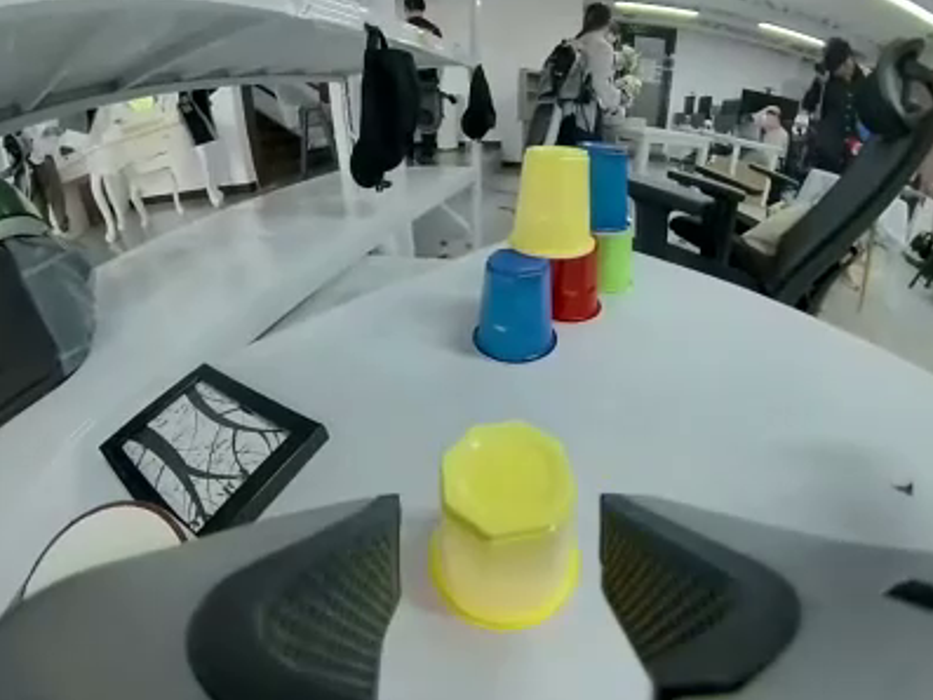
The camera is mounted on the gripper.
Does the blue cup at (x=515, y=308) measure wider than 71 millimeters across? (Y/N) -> N
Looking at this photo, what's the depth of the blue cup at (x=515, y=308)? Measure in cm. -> approx. 26.7 centimeters
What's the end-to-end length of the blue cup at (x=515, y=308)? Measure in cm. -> approx. 8.9 centimeters
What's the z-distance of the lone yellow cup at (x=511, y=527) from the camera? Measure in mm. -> approx. 101 millimeters
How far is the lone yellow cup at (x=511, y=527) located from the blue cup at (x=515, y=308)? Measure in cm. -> approx. 18.2 centimeters
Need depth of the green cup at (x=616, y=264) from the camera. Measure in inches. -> approx. 14.5 inches
